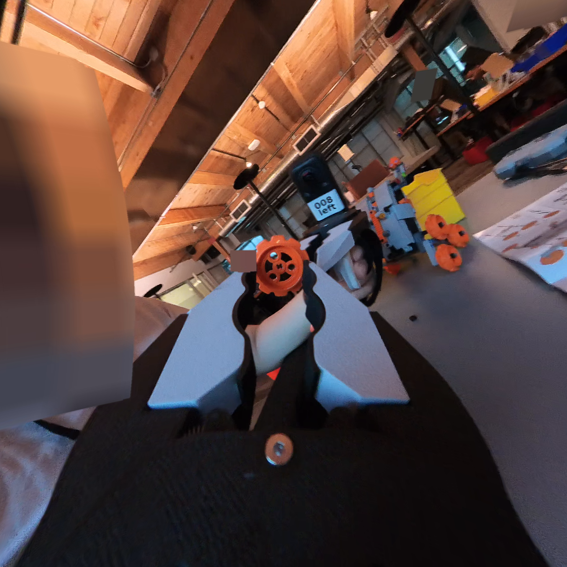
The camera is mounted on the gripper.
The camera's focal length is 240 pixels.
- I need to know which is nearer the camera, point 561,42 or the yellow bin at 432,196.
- The yellow bin at 432,196
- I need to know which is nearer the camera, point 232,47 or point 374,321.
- Point 374,321
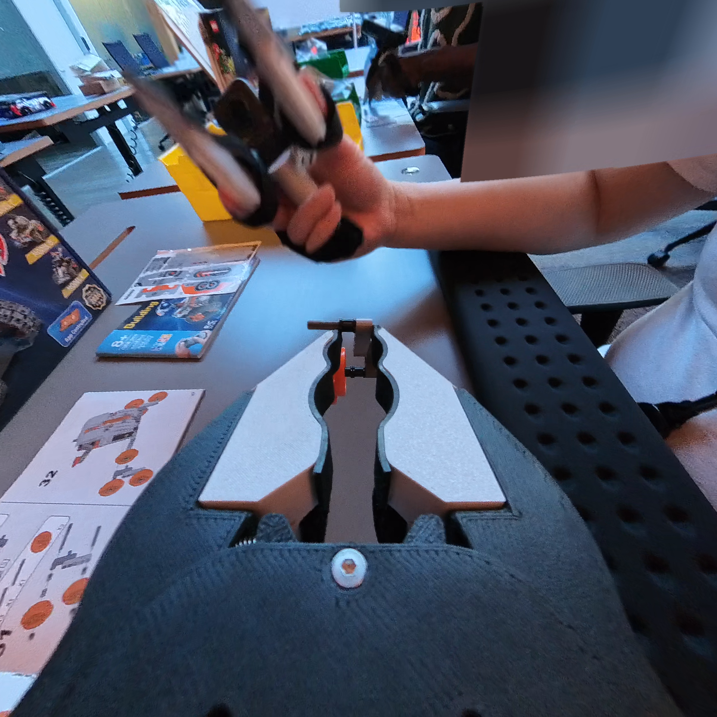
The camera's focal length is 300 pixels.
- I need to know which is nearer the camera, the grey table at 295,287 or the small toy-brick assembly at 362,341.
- The small toy-brick assembly
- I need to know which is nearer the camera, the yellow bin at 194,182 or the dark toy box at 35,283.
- The dark toy box
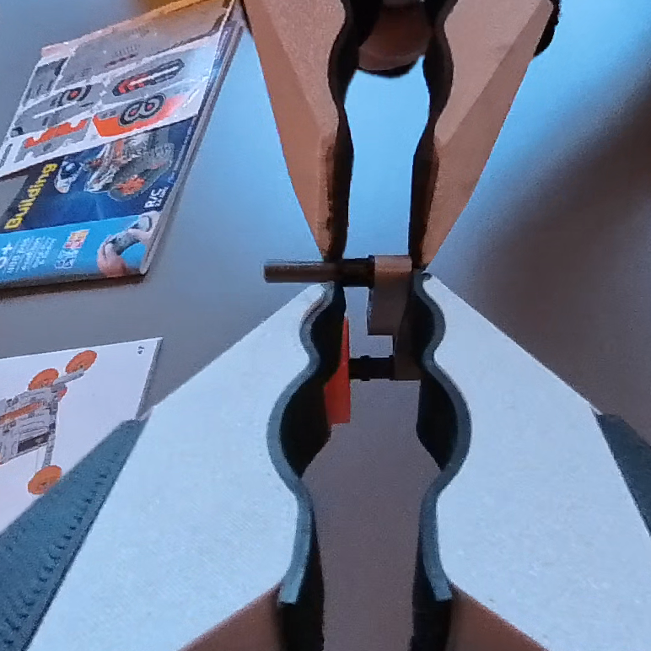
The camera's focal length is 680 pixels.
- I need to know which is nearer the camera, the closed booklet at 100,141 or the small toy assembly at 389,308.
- The small toy assembly
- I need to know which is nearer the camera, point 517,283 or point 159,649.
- Point 159,649
